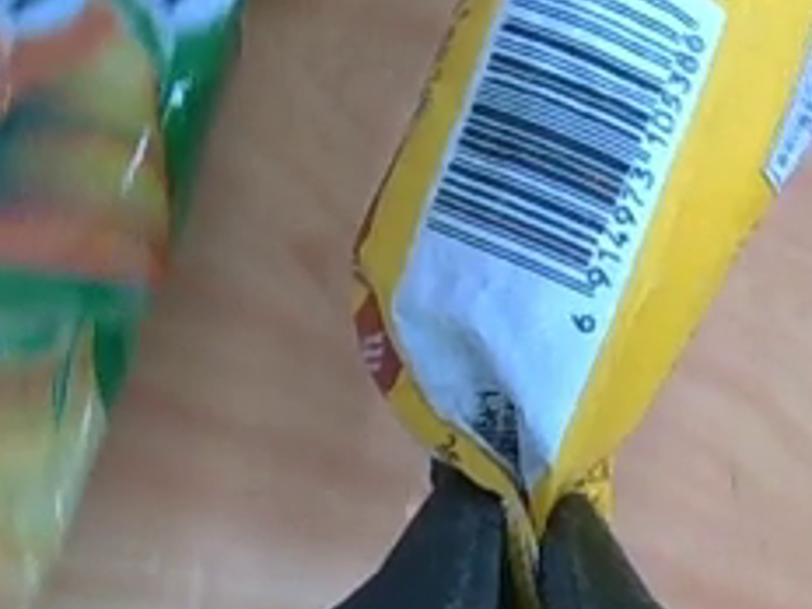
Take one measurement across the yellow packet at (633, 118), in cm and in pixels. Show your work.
Physical size ≈ 3.7 cm
Opposite edges: (440, 63), (797, 165)
Apparent size = sqrt((797 - 440)^2 + (165 - 63)^2) = 371 px
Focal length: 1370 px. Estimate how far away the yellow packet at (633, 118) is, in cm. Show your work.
Distance from the camera = focal length * physical size / apparent size = 1370 * 3.7 / 371 = 13.7 cm
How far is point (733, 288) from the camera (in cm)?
22.4
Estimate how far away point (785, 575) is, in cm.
23.1
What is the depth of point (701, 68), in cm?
12.5
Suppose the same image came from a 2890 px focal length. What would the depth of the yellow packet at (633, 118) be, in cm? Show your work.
Distance from the camera = focal length * physical size / apparent size = 2890 * 3.7 / 371 = 28.8 cm
